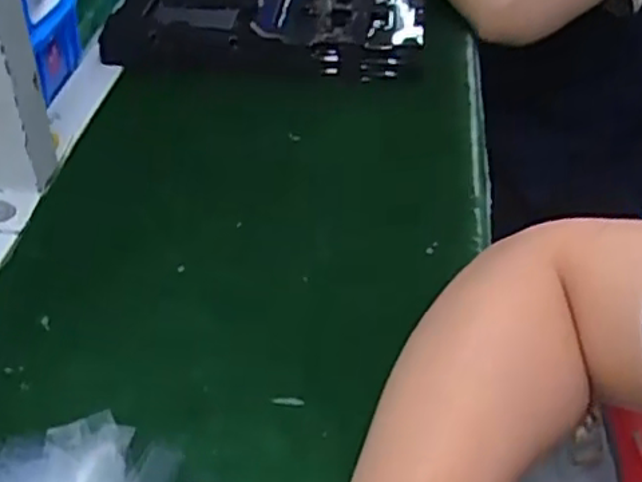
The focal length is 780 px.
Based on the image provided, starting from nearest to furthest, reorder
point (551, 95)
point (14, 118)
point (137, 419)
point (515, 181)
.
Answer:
point (137, 419), point (14, 118), point (551, 95), point (515, 181)

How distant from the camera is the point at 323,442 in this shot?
376 millimetres

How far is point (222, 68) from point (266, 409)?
1.122ft

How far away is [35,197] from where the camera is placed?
512 millimetres

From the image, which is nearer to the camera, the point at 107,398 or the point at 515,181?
the point at 107,398

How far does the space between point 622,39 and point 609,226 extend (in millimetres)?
447

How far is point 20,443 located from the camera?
36.6 cm

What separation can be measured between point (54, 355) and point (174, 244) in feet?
0.337

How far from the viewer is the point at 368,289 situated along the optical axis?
42.6cm

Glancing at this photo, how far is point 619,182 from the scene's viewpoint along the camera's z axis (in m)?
0.908

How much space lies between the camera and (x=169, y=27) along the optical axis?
677 mm

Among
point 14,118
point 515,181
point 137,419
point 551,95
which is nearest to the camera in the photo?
point 137,419

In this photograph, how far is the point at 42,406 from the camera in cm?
38.6

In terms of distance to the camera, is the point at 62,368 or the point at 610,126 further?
the point at 610,126

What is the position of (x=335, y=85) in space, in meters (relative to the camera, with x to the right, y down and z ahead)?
(0.010, -0.123, 0.629)

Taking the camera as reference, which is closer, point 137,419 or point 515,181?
point 137,419

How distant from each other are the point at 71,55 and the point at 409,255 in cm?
33.2

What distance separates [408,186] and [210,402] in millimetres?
250

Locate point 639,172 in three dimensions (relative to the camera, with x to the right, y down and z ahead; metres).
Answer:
(0.355, -0.076, 0.905)

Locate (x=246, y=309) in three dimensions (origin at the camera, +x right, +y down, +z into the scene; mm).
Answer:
(-44, 40, 450)

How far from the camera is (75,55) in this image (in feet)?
2.090

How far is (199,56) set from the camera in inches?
25.35

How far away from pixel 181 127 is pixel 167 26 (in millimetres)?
107
